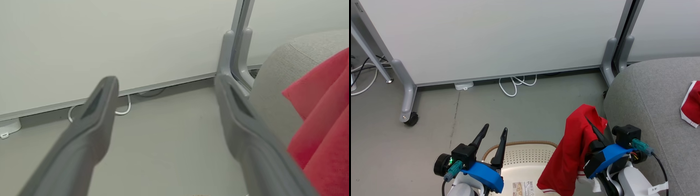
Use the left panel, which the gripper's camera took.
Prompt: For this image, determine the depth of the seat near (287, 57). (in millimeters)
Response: That's 576 millimeters.

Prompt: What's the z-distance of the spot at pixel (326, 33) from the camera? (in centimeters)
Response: Estimated at 60.8 centimeters.

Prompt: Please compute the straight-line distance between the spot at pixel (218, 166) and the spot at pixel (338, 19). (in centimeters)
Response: Approximately 81.5 centimeters.

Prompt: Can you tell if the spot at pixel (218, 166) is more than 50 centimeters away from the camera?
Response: Yep.

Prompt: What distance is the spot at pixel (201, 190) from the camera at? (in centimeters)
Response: Maybe 65.9 centimeters.

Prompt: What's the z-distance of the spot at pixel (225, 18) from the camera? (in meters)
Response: Its depth is about 0.812 meters.

